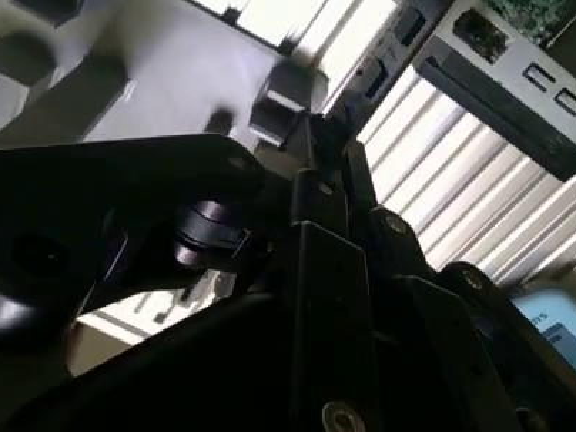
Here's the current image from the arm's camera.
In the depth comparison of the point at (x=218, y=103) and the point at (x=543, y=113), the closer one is the point at (x=543, y=113).
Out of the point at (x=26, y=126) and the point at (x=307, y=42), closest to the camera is the point at (x=26, y=126).
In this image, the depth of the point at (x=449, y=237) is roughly 0.422 meters.
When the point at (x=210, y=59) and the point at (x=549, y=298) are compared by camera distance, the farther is the point at (x=549, y=298).
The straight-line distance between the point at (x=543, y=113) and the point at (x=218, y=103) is 0.227 meters.
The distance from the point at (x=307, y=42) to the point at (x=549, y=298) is 0.258 meters.
